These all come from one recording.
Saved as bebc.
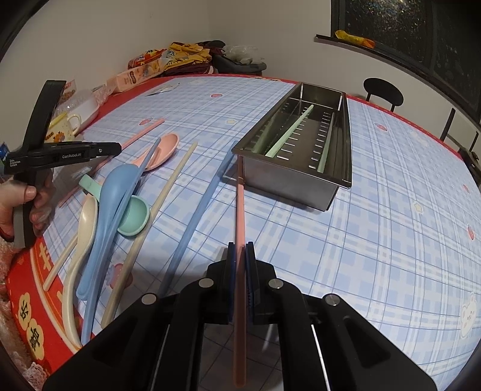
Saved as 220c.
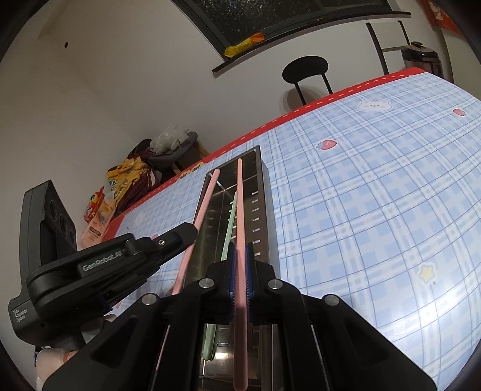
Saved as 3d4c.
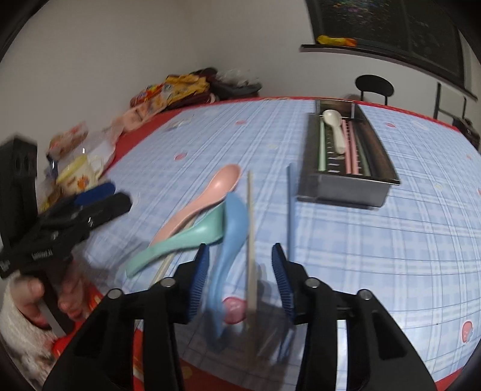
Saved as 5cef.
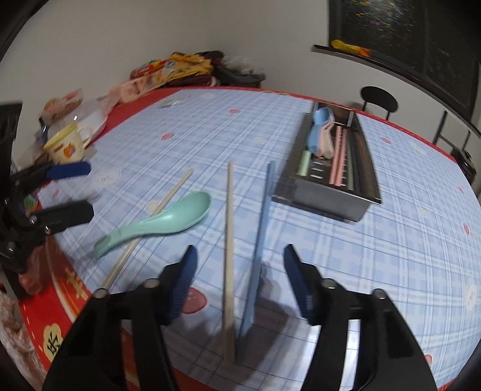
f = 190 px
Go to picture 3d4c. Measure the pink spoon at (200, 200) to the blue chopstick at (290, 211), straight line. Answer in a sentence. Taking depth into account, the pink spoon at (200, 200) and the blue chopstick at (290, 211) are 10.1 centimetres apart.
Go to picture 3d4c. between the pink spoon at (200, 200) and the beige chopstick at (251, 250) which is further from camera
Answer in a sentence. Of the two, the pink spoon at (200, 200) and the beige chopstick at (251, 250), the farther is the pink spoon.
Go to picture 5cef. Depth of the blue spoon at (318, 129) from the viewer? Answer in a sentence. The range from the camera to the blue spoon at (318, 129) is 26.2 centimetres.
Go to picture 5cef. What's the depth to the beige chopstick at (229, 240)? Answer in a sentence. Judging by eye, the beige chopstick at (229, 240) is 16.8 centimetres from the camera.
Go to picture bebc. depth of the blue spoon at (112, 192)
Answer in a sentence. The blue spoon at (112, 192) appears at a camera distance of 14.4 centimetres.
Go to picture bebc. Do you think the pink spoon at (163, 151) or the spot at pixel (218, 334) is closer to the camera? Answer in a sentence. The pink spoon at (163, 151) and the spot at pixel (218, 334) differ in depth, and the closer of them is the spot at pixel (218, 334).
